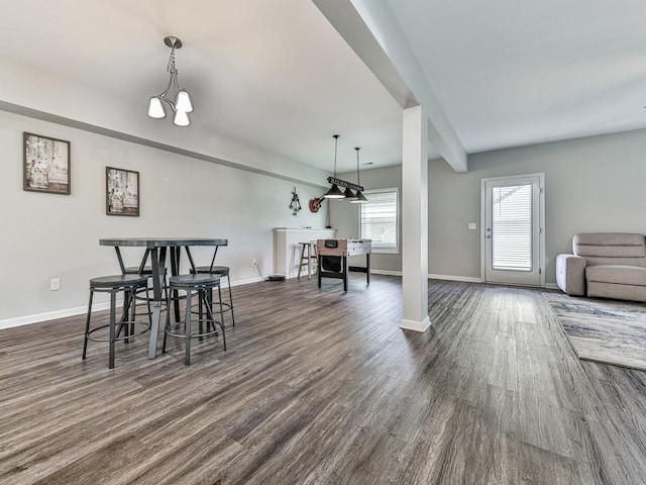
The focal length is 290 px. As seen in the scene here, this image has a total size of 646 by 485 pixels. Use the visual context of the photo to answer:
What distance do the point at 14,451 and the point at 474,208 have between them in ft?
21.9

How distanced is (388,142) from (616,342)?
405 centimetres

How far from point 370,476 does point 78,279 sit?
153 inches

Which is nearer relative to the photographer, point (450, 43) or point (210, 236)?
point (450, 43)

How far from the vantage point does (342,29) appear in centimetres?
184

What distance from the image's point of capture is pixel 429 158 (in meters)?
6.33

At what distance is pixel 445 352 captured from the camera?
93.9 inches

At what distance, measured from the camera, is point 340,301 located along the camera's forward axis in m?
4.13

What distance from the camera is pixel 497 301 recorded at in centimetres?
416

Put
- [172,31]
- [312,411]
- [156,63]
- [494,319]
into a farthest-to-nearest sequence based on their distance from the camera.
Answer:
[494,319] > [156,63] > [172,31] > [312,411]

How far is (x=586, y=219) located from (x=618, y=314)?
7.11ft

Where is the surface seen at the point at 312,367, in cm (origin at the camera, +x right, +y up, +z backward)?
(-8, -92, -211)

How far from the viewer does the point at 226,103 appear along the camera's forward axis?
3635 mm

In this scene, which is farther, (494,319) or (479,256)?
(479,256)

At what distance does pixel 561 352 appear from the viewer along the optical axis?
2.38 m

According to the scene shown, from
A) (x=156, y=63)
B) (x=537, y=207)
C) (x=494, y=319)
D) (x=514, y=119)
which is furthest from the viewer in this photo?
(x=537, y=207)

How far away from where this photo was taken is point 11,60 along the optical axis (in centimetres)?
275

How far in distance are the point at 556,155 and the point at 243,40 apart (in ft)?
18.2

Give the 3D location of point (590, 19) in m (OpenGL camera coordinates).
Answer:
(2.11, 1.75, -2.25)

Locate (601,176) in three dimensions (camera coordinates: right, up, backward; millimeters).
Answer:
(4660, 1108, -4789)

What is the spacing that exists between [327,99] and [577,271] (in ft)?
14.7

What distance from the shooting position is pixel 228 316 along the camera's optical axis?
3.35 meters

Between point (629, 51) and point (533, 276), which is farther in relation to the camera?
point (533, 276)
